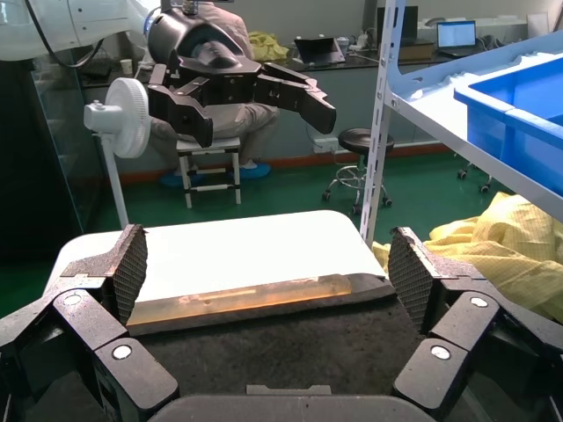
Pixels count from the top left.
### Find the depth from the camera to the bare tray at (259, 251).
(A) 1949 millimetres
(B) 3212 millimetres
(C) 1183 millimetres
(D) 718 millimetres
D

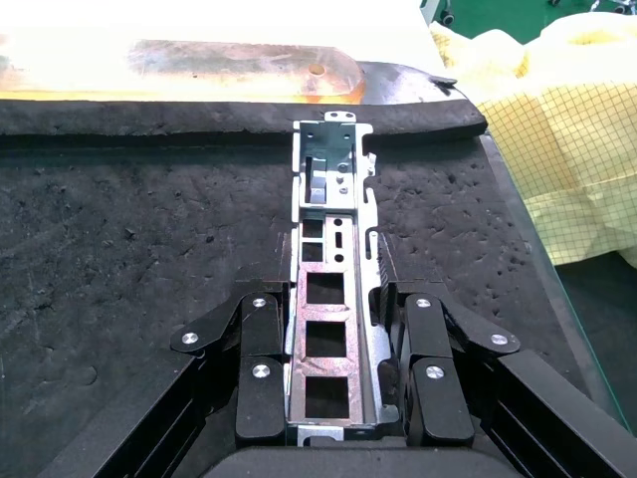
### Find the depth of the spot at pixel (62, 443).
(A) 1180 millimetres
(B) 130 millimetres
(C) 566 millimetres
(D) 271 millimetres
B

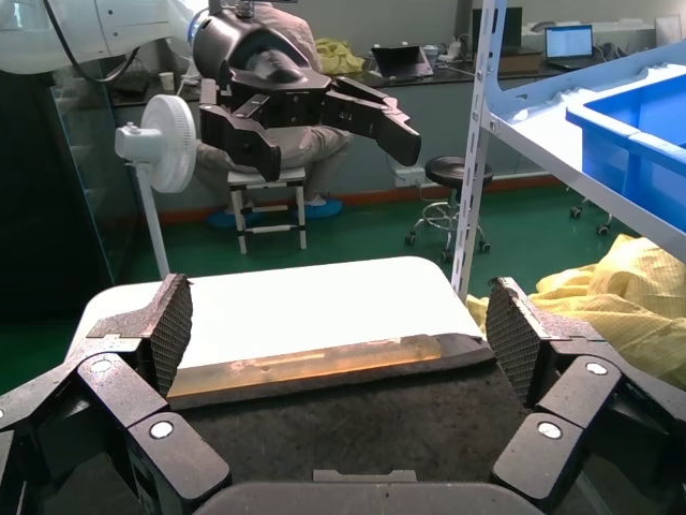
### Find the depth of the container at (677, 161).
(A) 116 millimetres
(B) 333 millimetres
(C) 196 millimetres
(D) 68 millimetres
B

